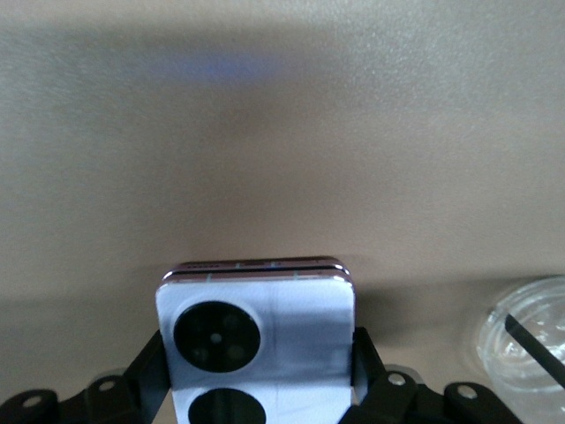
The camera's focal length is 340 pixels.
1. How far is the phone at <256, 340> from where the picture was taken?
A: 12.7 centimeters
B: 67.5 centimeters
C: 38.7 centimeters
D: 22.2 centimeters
A
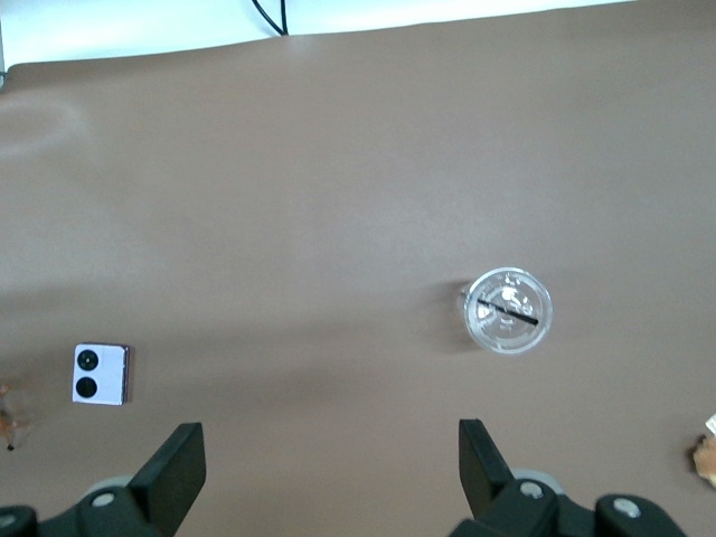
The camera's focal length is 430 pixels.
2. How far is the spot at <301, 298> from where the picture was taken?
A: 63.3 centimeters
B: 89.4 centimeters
A
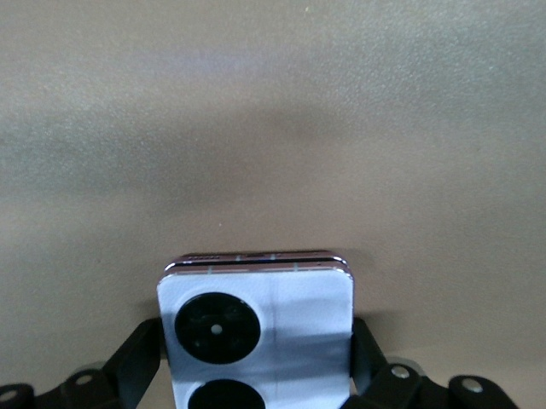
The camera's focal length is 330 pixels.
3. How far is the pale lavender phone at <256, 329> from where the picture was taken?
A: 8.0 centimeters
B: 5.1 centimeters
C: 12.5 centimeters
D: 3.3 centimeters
C
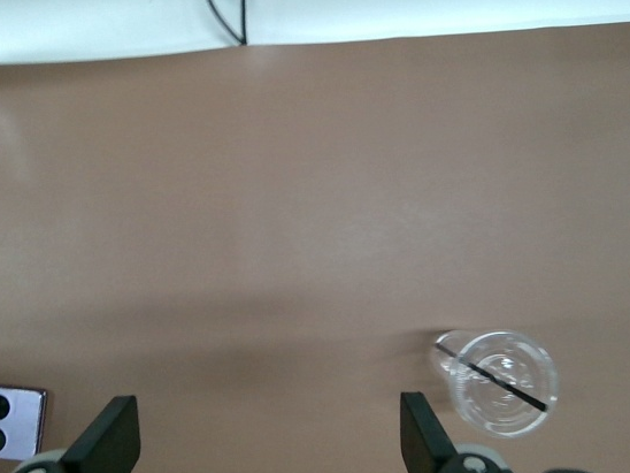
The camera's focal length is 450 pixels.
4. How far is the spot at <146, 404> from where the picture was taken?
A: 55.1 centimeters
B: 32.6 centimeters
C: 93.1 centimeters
A
